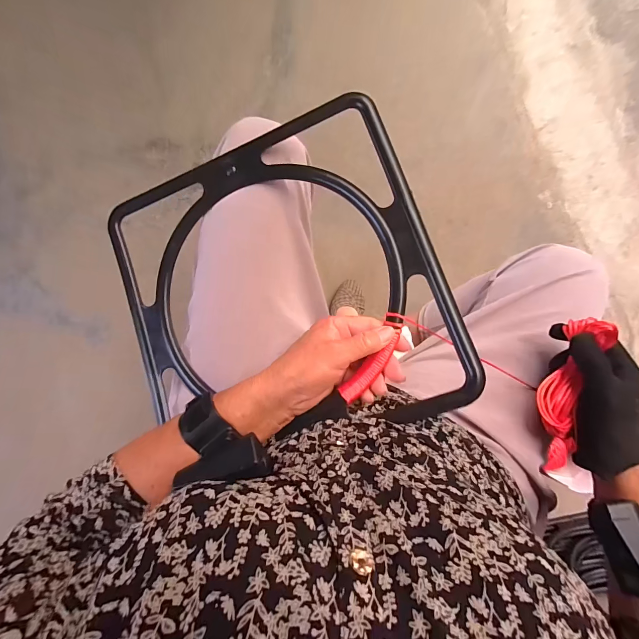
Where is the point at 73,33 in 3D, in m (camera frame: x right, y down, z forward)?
(-0.699, -0.814, 0.931)

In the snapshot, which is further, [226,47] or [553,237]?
[226,47]

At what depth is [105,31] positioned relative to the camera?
95.5 centimetres

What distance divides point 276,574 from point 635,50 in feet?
5.07

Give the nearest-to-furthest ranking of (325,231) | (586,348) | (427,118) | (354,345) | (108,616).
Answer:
(108,616), (354,345), (586,348), (325,231), (427,118)

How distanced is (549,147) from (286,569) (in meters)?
1.14

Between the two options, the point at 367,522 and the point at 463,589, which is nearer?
the point at 463,589

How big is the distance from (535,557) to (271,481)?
0.16 metres

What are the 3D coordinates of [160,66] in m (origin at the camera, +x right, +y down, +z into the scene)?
(-0.470, -0.748, 0.966)

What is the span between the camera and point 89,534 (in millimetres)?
246

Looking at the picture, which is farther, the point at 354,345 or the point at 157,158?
the point at 157,158

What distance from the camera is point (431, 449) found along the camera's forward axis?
270mm

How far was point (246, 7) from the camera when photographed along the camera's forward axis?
3.367ft

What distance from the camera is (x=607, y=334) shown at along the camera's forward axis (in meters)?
0.32

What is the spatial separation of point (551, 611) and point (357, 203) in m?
0.32

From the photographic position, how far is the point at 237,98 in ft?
3.07

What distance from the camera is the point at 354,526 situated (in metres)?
0.19

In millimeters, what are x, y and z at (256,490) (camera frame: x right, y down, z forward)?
(-40, 108, 207)

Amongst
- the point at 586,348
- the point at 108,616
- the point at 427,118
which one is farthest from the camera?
the point at 427,118

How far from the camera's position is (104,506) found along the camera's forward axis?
25.6 cm

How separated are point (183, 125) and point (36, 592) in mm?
1052

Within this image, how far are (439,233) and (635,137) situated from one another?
23.32 inches

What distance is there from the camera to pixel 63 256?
91.1cm
